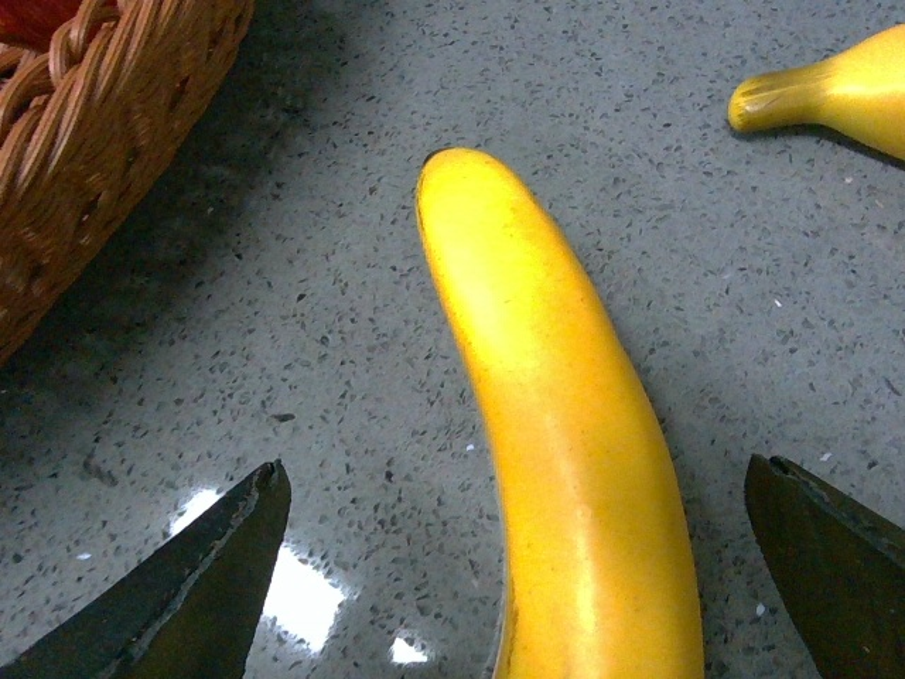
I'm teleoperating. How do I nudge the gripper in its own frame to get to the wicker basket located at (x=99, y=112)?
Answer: left by 0.092 m, up by 0.052 m, forward by 0.066 m
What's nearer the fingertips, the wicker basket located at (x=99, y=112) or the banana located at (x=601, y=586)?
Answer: the banana
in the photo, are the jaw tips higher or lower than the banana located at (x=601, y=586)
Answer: higher
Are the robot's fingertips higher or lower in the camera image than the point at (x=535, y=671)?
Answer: higher
